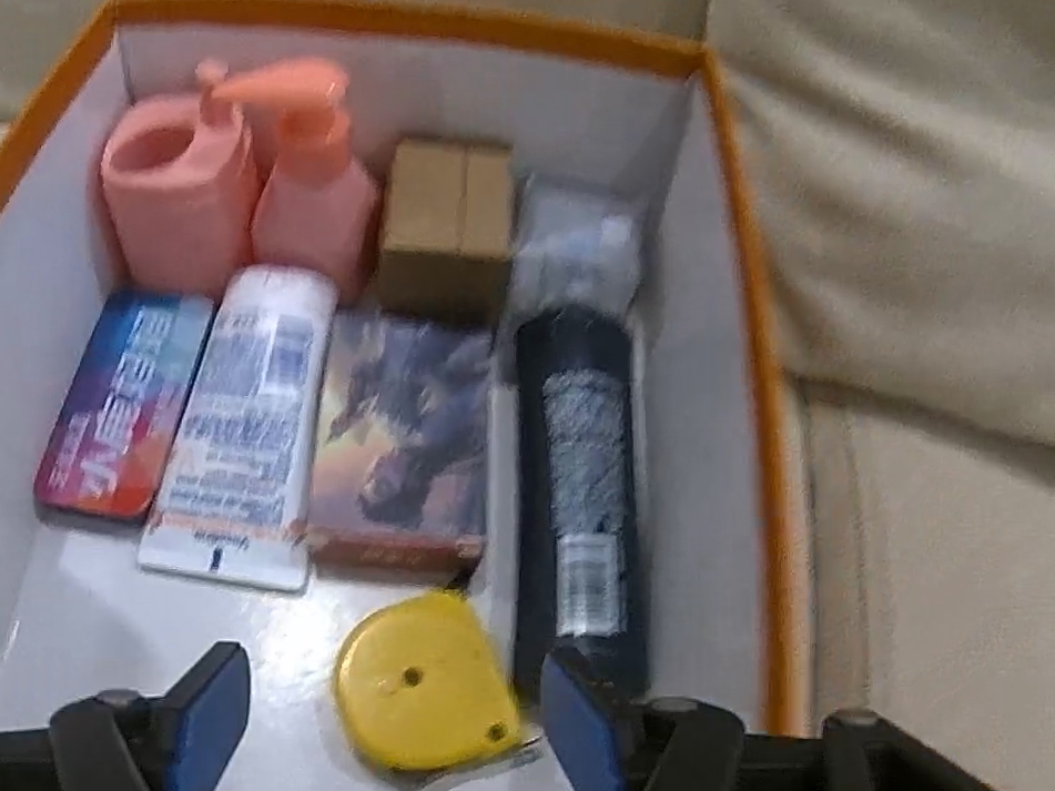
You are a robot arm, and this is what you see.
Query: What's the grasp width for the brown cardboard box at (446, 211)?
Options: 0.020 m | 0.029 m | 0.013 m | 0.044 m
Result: 0.044 m
